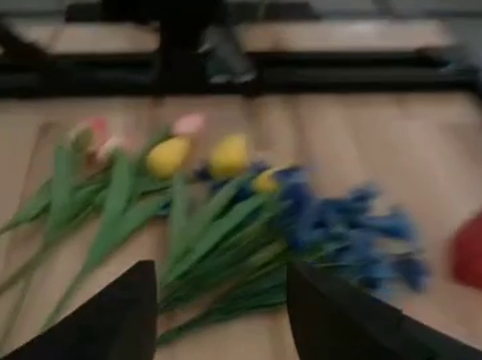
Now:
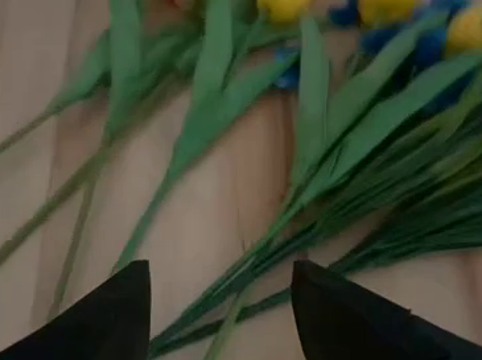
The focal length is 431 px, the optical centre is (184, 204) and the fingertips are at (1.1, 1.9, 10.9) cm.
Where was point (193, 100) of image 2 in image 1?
[103, 221]
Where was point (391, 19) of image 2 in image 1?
[228, 176]
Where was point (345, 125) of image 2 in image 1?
[197, 234]
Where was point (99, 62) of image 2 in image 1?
[43, 198]
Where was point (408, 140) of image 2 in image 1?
[231, 243]
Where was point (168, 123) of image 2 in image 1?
[85, 238]
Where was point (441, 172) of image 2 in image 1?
[260, 259]
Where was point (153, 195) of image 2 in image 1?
[74, 280]
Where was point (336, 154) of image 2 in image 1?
[192, 250]
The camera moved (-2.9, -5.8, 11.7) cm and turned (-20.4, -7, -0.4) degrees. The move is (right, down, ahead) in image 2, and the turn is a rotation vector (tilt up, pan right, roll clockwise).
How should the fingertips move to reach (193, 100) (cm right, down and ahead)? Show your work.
Same point in image 1: (103, 221)
Lens distortion: small
Corrected for the turn = (103, 221) rotated by (20.4, 7, 0.4) degrees = (155, 63)
Shift in x = 155 - 193 = -38 px
Pixels from centre = 155 - 184 = -29 px
Depth = (focal length * move right - pixels from centre * move ahead) / shift = (431 * (-2.9) - (-29) * 11.7) / (-38) = (-1249.9 - (-339.3)) / (-38) = -910.6 / (-38) = 24.0 cm
Right of the camera = (x - centre x) * depth / focal length = (193 - 184) * 24.0 / 431 = 0.5 cm
Down from the camera = (y - centre y) * depth / focal length = (100 - 204) * 24.0 / 431 = -5.8 cm
From the fingertips = (right, down, depth) - fingertips = (0.5, -5.8, 24.0) - (1.1, 1.9, 10.9) = (-0.6, -7.7, 13.1) cm
Is that point where the fingertips would close? no
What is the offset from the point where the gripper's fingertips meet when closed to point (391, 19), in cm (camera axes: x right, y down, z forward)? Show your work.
Same point in image 1: (228, 176)
Lens distortion: small
Corrected for the turn = (228, 176) rotated by (20.4, 7, 0.4) degrees = (290, 9)
Shift in x = 290 - 391 = -101 px
Pixels from centre = 290 - 184 = 106 px
Depth = (focal length * move right - pixels from centre * move ahead) / shift = (431 * (-2.9) - 106 * 11.7) / (-101) = (-1249.9 - 1240.2) / (-101) = -2490.1 / (-101) = 24.7 cm
Right of the camera ~ 12.0 cm
Down from the camera ~ -10.8 cm
From the fingertips = (right, down, depth) - fingertips = (12.0, -10.8, 24.7) - (1.1, 1.9, 10.9) = (10.9, -12.7, 13.8) cm
Is that point where the fingertips would close? no
